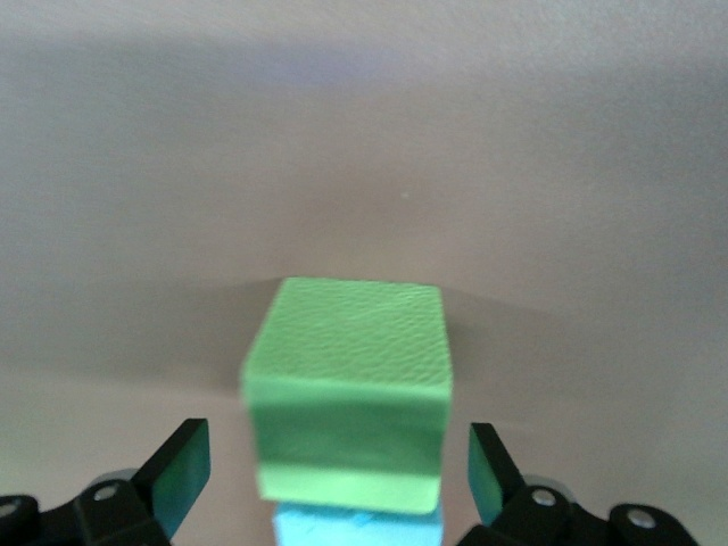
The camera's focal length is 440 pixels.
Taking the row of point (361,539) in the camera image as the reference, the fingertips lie above it.
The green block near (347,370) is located 2.2 inches from the end effector's fingertips.
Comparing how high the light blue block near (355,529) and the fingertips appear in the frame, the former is lower.
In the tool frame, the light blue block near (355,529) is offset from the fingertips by 0.2 inches right, 1.0 inches down and 0.5 inches back.
